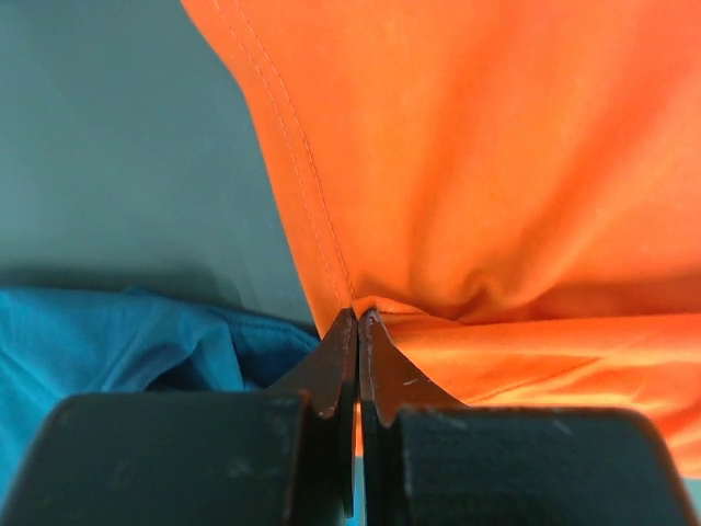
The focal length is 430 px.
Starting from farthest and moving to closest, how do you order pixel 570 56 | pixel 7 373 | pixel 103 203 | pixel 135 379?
pixel 7 373, pixel 103 203, pixel 135 379, pixel 570 56

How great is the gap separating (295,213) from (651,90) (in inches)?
4.14

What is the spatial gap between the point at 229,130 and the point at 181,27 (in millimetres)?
31

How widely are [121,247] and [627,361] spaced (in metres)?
0.185

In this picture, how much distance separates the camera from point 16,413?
0.193 m

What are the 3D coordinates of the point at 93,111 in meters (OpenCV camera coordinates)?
(-0.086, -0.050, 0.138)

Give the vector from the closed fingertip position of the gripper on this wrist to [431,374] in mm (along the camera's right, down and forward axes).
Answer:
(26, 20, 4)

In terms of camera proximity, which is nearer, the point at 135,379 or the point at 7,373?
the point at 135,379

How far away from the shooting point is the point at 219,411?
3.4 centimetres

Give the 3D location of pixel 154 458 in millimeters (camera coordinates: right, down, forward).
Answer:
(-15, 14, 31)

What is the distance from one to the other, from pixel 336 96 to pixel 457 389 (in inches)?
4.26

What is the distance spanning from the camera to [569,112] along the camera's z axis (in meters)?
0.115

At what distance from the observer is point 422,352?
0.147 metres

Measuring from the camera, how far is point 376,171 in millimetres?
133

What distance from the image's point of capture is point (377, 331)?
0.118 meters

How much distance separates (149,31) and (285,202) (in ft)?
0.206

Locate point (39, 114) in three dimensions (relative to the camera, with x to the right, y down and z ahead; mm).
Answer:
(-106, -50, 142)

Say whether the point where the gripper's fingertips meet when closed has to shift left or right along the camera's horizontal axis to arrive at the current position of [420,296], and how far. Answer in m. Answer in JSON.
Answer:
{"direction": "right", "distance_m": 0.021}

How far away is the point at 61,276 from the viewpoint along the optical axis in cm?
17.7

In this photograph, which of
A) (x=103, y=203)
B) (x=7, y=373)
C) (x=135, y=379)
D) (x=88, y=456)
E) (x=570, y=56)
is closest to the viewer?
(x=88, y=456)

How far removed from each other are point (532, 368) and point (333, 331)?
0.074 meters

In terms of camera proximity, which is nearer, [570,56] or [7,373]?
[570,56]

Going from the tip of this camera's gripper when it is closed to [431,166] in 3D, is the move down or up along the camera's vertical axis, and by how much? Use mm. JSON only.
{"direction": "up", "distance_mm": 49}

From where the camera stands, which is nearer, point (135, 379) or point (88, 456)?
point (88, 456)

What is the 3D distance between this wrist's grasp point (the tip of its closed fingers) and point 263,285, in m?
0.040

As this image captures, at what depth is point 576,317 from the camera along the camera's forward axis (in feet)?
0.465

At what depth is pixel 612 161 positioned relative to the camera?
116 millimetres
